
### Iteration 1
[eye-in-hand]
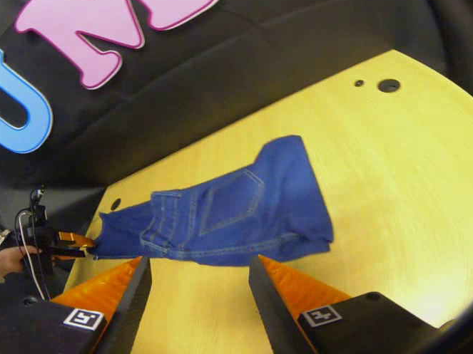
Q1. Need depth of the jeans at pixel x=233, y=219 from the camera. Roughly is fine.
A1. 38 cm

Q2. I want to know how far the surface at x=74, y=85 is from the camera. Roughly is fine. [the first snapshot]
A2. 39 cm


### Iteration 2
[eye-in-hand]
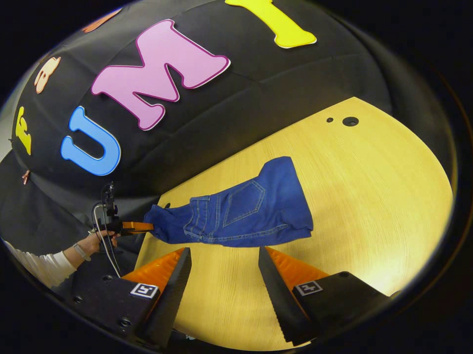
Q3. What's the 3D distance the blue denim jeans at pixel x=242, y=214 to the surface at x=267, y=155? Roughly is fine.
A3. 25 cm

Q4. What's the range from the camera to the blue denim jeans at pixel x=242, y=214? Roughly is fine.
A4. 38 cm

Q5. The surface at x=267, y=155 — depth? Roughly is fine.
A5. 52 cm


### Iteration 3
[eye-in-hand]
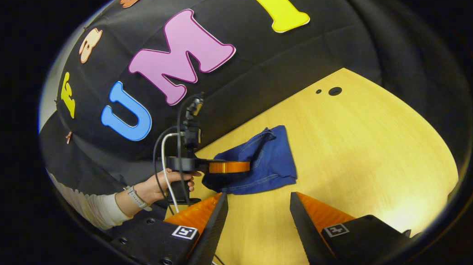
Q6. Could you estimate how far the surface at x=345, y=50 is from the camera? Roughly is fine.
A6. 41 cm

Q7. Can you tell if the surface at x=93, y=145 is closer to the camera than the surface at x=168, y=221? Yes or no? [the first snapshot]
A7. No

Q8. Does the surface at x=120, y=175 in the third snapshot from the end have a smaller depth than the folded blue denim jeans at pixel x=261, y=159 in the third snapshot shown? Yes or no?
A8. No

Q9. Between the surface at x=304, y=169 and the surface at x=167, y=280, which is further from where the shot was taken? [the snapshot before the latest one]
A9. The surface at x=304, y=169

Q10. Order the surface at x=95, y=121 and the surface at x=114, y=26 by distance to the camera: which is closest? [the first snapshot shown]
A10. The surface at x=114, y=26

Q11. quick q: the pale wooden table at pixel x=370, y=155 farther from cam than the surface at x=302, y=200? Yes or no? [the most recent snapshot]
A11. Yes

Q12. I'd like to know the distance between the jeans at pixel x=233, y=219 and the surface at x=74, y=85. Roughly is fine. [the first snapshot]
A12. 49 cm

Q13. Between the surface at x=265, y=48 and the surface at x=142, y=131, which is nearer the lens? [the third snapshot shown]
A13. The surface at x=265, y=48

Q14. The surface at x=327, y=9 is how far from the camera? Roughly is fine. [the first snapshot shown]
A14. 34 cm

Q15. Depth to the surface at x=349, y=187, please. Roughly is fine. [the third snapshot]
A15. 21 cm

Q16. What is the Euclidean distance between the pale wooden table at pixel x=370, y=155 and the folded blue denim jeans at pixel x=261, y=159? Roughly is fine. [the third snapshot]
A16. 32 cm

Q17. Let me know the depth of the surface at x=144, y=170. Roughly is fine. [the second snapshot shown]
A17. 62 cm

